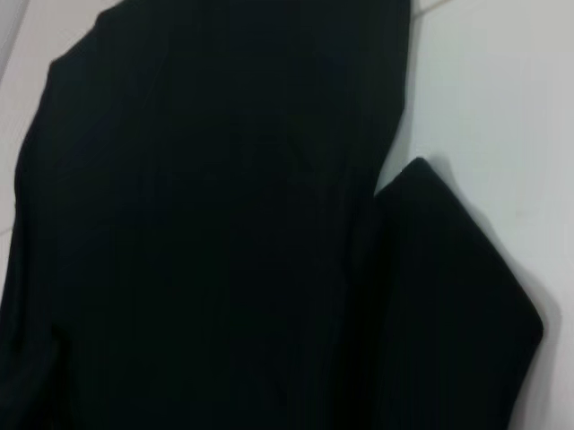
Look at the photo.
Find the depth of pixel (529, 29). (in millimetres)
I'd say 274 millimeters.
Between pixel (186, 237) and pixel (367, 236), how far is it in millimetres?
Straight line: 158 millimeters.
In this picture, how far from the camera is pixel (104, 296) in millimetres?
433 millimeters.
Is pixel (186, 237) nearer than 300 millimeters to the camera or not? Reply YES or NO.
NO
